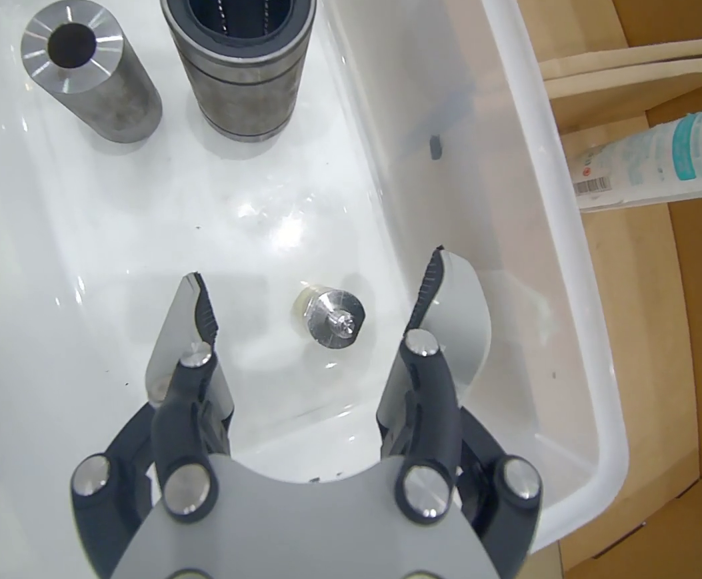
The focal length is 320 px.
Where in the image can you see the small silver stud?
[332,321]

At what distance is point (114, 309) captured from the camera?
0.151 metres

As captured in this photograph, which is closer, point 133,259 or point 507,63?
point 507,63

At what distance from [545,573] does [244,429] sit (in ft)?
0.788

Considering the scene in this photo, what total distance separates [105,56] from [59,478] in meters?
0.200

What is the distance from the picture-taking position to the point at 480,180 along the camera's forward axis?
0.116m

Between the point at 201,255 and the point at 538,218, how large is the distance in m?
0.150

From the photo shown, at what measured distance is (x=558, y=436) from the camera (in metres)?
0.124

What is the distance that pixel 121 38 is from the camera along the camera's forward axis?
10.0cm

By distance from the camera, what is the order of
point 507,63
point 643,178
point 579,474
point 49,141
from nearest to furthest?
point 507,63 < point 579,474 < point 49,141 < point 643,178

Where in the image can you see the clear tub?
(572,279)

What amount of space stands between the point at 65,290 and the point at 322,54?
186 mm

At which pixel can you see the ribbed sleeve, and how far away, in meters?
[239,44], 0.095 meters

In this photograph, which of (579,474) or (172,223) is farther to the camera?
(172,223)

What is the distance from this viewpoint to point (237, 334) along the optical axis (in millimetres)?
169

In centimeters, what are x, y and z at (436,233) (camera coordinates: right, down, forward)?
(4.0, -2.7, 15.4)

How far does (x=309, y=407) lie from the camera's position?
0.182 metres

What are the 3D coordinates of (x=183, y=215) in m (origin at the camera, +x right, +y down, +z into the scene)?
(-0.089, -0.039, 0.157)

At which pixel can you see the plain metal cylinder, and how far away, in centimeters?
(88, 75), 9.9 centimeters

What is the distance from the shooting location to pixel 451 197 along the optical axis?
135mm

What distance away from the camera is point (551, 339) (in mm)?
112
